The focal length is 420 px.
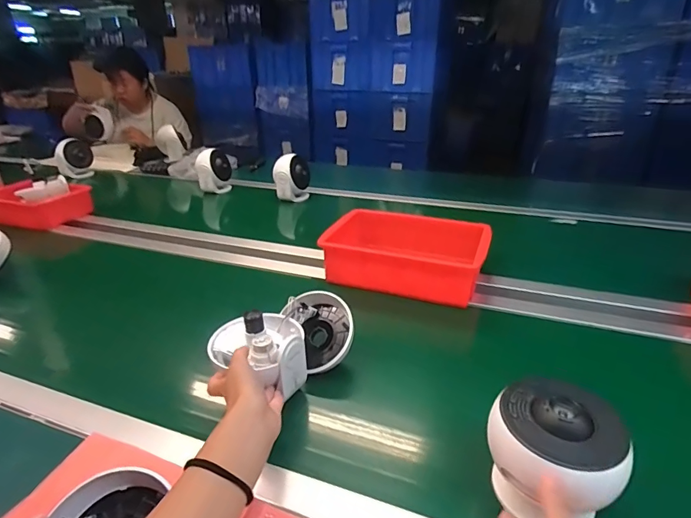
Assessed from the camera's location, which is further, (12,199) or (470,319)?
(12,199)

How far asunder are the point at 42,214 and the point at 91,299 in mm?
285

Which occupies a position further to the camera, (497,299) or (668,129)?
(668,129)

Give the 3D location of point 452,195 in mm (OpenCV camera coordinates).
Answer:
(661, -396, 2593)

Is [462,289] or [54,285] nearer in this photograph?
[462,289]

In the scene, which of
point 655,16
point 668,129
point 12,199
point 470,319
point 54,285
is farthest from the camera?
point 668,129

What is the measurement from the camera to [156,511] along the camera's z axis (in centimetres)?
27.9

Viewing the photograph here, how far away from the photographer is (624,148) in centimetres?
234.3

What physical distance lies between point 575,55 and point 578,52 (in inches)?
0.83

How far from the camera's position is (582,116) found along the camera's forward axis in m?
2.31

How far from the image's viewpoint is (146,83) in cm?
194.8

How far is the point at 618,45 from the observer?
6.842 ft

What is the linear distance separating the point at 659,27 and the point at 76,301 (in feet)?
8.77

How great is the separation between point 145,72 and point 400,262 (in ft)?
5.91

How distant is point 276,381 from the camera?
0.51 meters

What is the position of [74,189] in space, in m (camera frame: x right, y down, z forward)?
(-0.751, -0.194, 1.160)

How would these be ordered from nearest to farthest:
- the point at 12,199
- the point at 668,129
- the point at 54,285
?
the point at 54,285
the point at 12,199
the point at 668,129

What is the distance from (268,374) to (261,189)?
3.579 ft

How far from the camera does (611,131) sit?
7.588ft

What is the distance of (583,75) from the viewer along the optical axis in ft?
7.13

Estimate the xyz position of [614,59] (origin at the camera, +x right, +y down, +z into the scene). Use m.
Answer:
(1.364, -1.010, 2.122)

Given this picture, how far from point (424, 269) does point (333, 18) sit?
225.6 centimetres

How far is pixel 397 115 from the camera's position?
8.226ft
